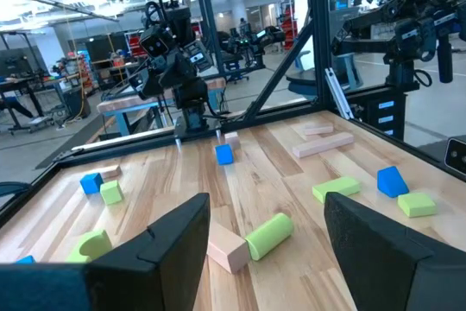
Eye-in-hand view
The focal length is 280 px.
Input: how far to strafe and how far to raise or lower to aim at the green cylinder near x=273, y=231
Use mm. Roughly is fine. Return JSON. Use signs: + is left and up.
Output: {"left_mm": -22, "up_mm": -136}
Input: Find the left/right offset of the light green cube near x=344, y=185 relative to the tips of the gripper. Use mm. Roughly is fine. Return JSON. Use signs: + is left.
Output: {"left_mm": -131}
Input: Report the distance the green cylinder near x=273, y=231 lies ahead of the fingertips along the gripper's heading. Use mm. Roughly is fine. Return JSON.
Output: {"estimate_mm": 179}
